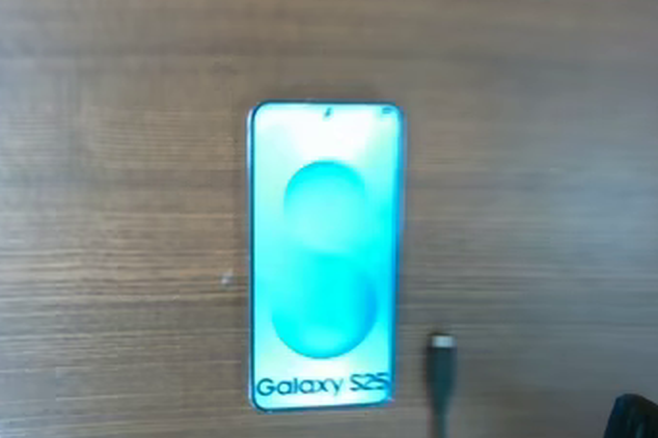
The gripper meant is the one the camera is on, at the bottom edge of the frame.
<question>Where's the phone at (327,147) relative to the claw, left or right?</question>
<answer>Right</answer>
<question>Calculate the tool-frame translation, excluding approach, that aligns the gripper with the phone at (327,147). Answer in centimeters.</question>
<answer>1.1 cm right; 2.7 cm down</answer>
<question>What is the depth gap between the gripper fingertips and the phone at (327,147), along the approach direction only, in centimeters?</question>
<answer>19.6 cm</answer>
